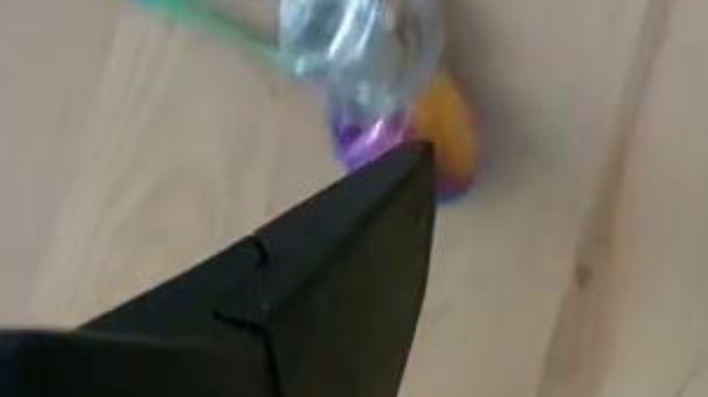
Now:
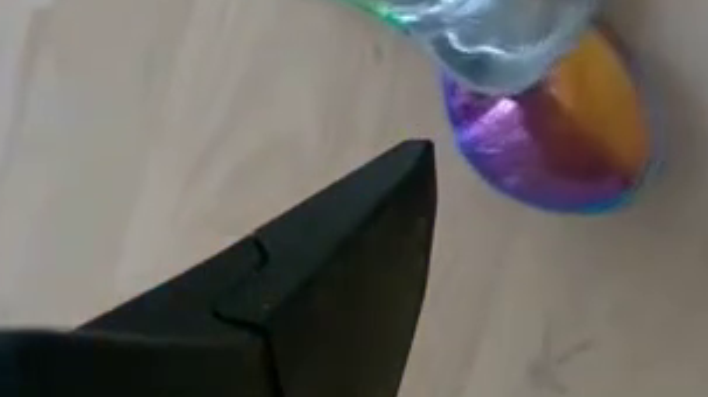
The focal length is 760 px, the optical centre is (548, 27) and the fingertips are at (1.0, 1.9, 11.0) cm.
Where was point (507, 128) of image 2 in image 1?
[376, 149]
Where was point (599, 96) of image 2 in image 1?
[443, 122]
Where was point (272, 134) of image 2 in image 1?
[180, 162]
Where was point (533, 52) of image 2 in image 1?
[396, 91]
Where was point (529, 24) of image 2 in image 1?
[392, 69]
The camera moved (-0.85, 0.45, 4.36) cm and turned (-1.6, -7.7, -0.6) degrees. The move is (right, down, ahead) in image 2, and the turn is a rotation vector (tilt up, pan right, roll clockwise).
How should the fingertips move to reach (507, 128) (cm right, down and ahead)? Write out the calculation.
Same point in image 1: (376, 149)
Lens distortion: small
Corrected for the turn = (376, 149) rotated by (1.6, 7.7, 0.6) degrees = (480, 124)
Parallax in x = 480 - 507 = -27 px
Pixels from centre = 480 - 548 = -68 px
Depth = (focal length * move right - pixels from centre * move ahead) / parallax = (760 * (-0.85) - (-68) * 4.36) / (-27) = (-646 - (-296.48)) / (-27) = -349.52 / (-27) = 12.9 cm
Right of the camera = (x - centre x) * depth / focal length = (507 - 548) * 12.9 / 760 = -0.7 cm
Down from the camera = (y - centre y) * depth / focal length = (128 - 27) * 12.9 / 760 = 1.7 cm
From the fingertips = (right, down, depth) - fingertips = (-0.7, 1.7, 12.9) - (1.0, 1.9, 11.0) = (-1.7, -0.2, 1.9) cm
If I closed now, would that point be between the fingertips? no
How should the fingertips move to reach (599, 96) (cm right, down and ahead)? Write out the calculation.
Same point in image 1: (443, 122)
Lens distortion: small
Corrected for the turn = (443, 122) rotated by (1.6, 7.7, 0.6) degrees = (545, 99)
Parallax in x = 545 - 599 = -54 px
Pixels from centre = 545 - 548 = -3 px
Depth = (focal length * move right - pixels from centre * move ahead) / parallax = (760 * (-0.85) - (-3) * 4.36) / (-54) = (-646 - (-13.08)) / (-54) = -632.92 / (-54) = 11.7 cm
Right of the camera = (x - centre x) * depth / focal length = (599 - 548) * 11.7 / 760 = 0.8 cm
Down from the camera = (y - centre y) * depth / focal length = (96 - 27) * 11.7 / 760 = 1.1 cm
From the fingertips = (right, down, depth) - fingertips = (0.8, 1.1, 11.7) - (1.0, 1.9, 11.0) = (-0.2, -0.8, 0.7) cm
If I closed now, would that point be between the fingertips? maybe
